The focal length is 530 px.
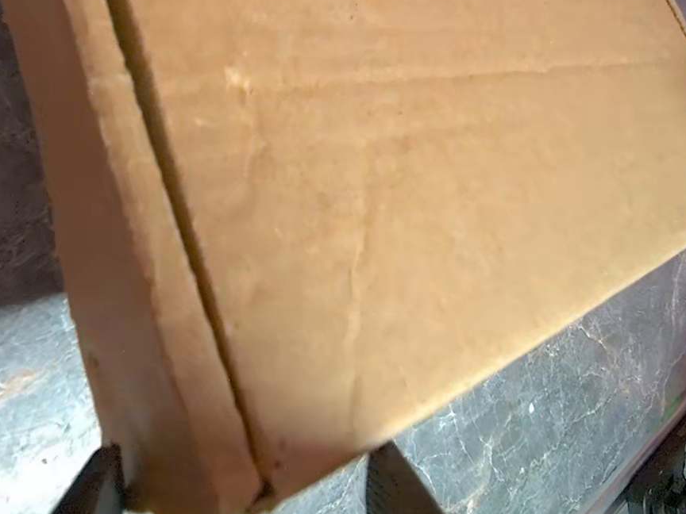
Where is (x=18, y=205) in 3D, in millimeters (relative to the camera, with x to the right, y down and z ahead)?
(-92, -13, 139)

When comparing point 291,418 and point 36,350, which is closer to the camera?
point 291,418

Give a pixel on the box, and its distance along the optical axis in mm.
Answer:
(396,67), 122 mm

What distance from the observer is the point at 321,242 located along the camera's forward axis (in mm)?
97

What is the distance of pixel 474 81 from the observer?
0.465 ft

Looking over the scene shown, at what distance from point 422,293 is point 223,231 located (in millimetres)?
45

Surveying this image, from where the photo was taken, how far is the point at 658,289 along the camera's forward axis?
47.2 cm

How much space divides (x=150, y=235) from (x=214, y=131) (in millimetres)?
20

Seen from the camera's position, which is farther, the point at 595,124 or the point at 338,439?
the point at 595,124

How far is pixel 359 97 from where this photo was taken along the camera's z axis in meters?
0.11

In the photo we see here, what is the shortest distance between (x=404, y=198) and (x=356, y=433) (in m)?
0.04

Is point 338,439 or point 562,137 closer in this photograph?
point 338,439

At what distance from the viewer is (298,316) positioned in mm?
91

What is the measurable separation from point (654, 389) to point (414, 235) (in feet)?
1.39

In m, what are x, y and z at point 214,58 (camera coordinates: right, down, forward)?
(-0.023, -0.033, 0.089)

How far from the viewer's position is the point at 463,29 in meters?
0.14

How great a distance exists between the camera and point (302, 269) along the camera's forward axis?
0.305ft

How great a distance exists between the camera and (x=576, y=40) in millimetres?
190
